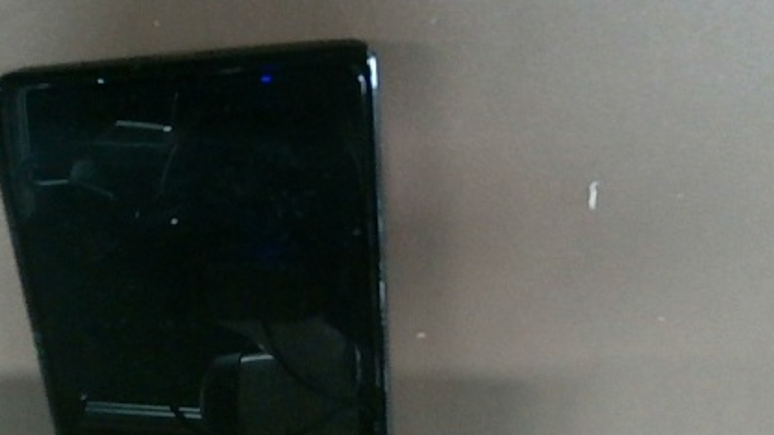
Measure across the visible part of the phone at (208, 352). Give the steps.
Physical size ~ 6.5 cm
Opposite edges: (39, 359), (384, 346)
Apparent size = sqrt((384 - 39)**2 + (359 - 346)**2) = 345 px
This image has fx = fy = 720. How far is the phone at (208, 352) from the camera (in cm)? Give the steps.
Depth = focal length * physical size / apparent size = 720 * 6.5 / 345 = 13.6 cm
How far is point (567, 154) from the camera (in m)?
0.14
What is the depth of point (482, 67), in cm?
13.3
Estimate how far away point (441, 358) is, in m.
0.15
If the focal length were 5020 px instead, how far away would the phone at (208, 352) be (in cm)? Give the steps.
Depth = focal length * physical size / apparent size = 5020 * 6.5 / 345 = 94.6 cm
